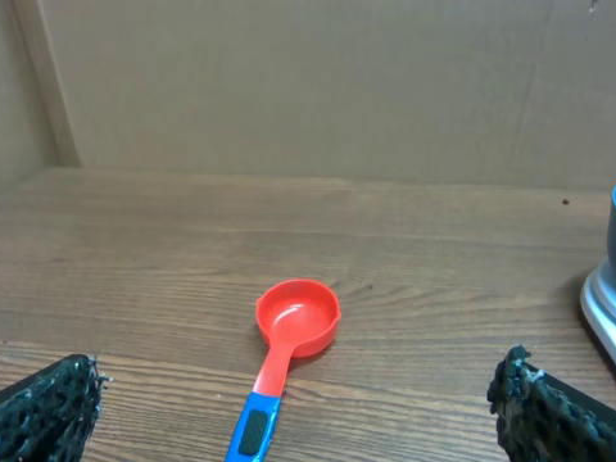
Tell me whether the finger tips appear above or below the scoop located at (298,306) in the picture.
Below
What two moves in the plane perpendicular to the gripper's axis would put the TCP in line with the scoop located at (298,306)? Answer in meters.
Left: 0.003 metres, down: 0.137 metres
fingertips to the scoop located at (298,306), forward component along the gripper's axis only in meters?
0.215 metres
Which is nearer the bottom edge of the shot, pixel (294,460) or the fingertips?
Pixel (294,460)
